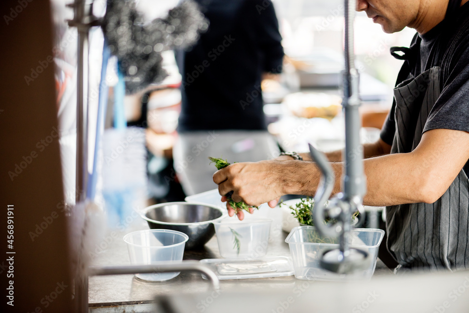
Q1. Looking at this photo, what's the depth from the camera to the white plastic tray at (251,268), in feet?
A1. around 4.2 ft

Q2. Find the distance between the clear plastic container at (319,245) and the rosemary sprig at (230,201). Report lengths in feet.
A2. around 0.7 ft

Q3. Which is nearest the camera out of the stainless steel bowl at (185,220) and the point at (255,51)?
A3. the stainless steel bowl at (185,220)

